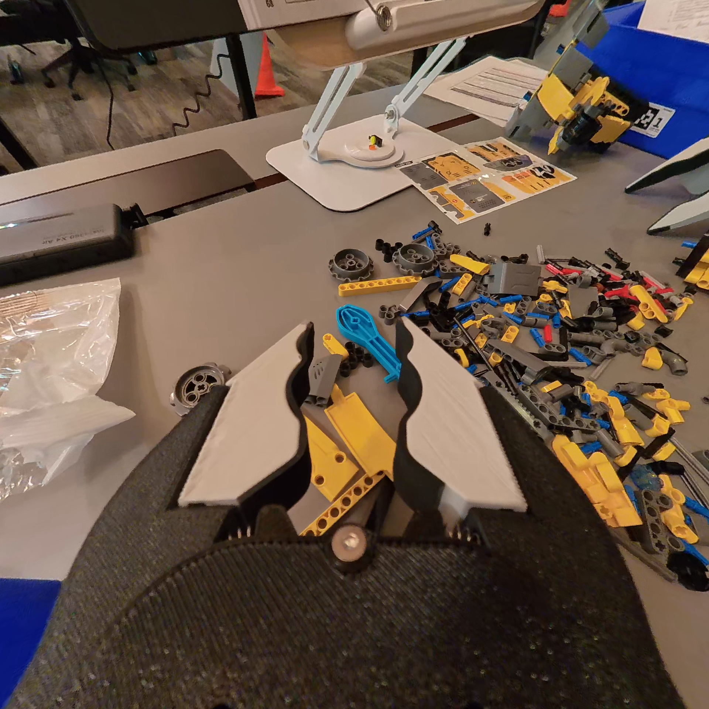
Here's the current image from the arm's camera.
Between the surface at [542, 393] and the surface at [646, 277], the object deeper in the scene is the surface at [646, 277].
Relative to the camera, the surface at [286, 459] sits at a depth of 71 millimetres.
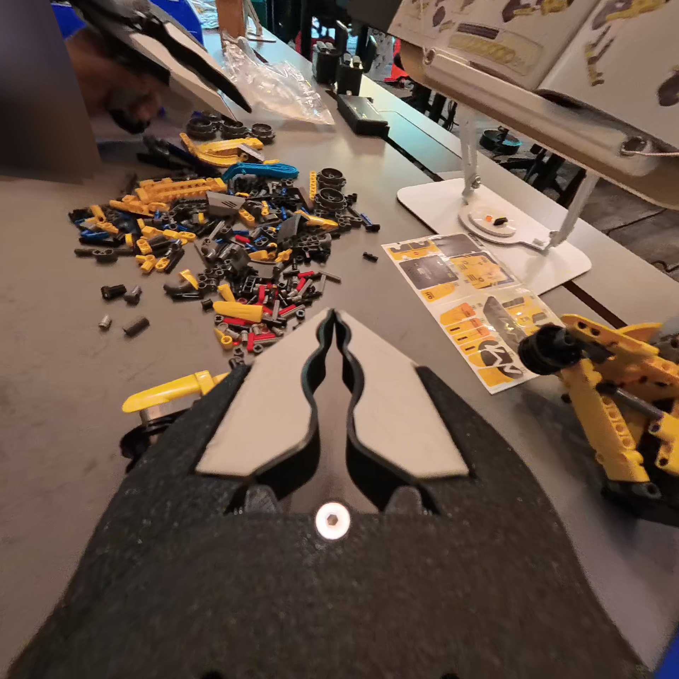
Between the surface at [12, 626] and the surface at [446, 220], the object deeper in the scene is the surface at [446, 220].
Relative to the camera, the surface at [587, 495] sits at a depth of 188 millimetres.
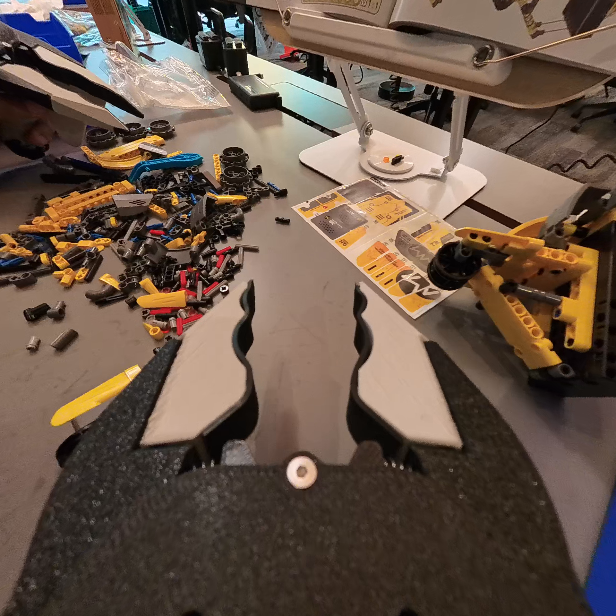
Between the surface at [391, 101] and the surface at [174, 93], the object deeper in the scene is the surface at [391, 101].
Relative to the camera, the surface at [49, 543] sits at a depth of 45 millimetres.
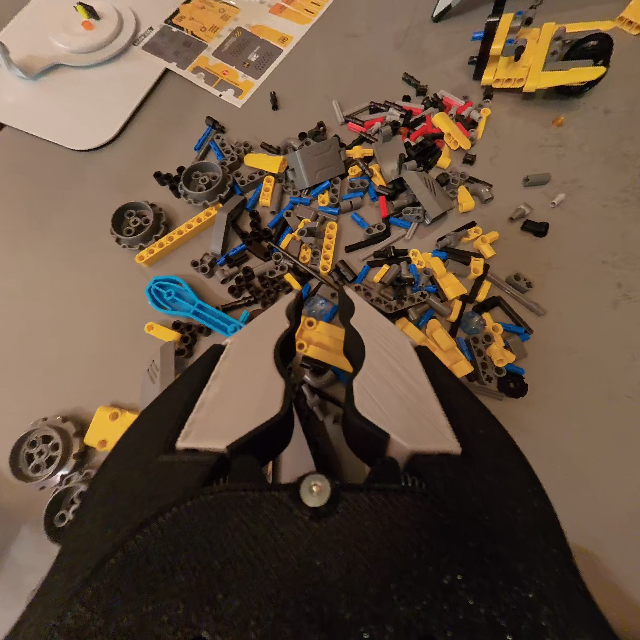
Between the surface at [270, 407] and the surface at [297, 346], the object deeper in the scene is the surface at [297, 346].
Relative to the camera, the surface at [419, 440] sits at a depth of 65 millimetres.
